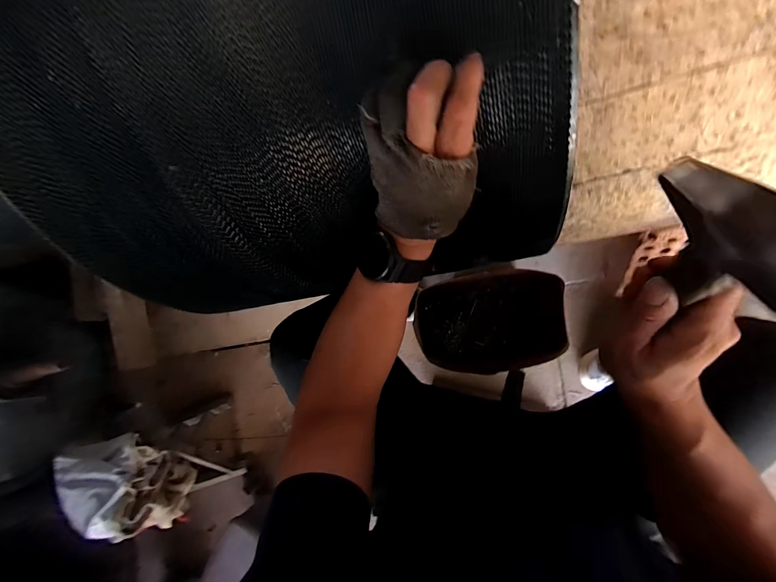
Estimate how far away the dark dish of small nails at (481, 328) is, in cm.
47.2
